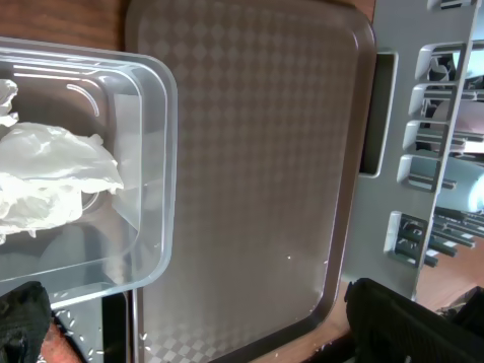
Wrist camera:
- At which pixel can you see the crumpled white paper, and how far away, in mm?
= (x=31, y=174), 186mm
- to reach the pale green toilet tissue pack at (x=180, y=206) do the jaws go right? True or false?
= Not in this picture
